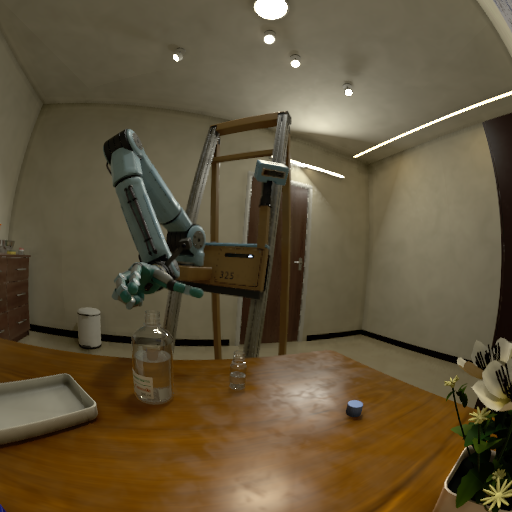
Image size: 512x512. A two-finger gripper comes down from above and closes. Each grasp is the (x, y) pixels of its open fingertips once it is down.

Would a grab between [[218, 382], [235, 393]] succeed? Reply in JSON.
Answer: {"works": false, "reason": "slips"}

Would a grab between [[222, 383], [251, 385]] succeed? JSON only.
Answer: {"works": true}

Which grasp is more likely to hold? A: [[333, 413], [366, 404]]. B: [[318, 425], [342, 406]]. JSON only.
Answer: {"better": "A", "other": "slips"}

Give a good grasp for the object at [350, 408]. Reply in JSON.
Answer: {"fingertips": [[339, 409], [367, 413]]}

